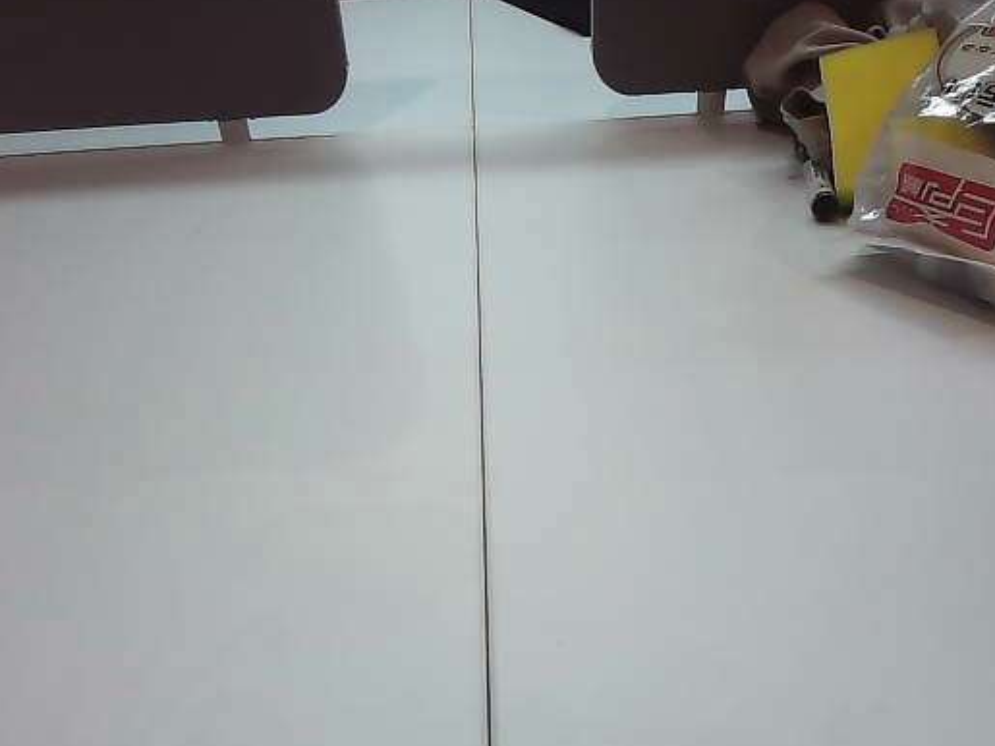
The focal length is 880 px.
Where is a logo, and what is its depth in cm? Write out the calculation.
Pixel: (959, 207)
Opposite edges: (943, 230), (959, 179)
Span in the image = √((959 - 943)² + (230 - 179)²) = 53 px
Actual span ≈ 2.5 cm
Depth = focal length · actual span / span in the image = 880 · 2.5 / 53 = 41.5 cm
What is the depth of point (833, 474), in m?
0.34
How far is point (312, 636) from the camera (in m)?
0.28
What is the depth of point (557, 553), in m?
0.30
